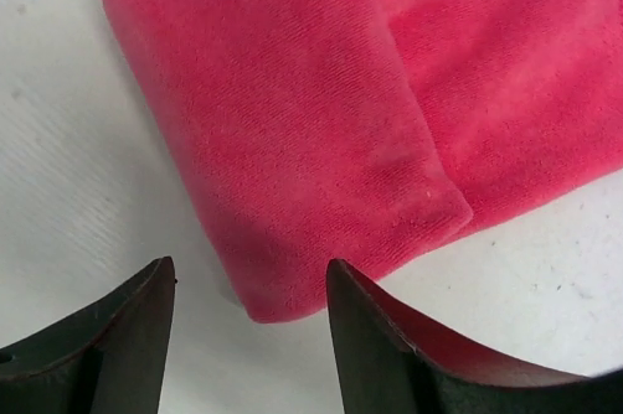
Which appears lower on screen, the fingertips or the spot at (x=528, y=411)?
In the image, the spot at (x=528, y=411) appears lower than the fingertips.
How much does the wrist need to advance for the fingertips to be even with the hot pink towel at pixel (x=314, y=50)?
7.6 cm or so.
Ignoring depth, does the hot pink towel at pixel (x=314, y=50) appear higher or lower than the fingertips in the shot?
In the shot, the hot pink towel at pixel (x=314, y=50) appears higher than the fingertips.
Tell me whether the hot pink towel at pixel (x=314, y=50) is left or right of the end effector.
That's right.
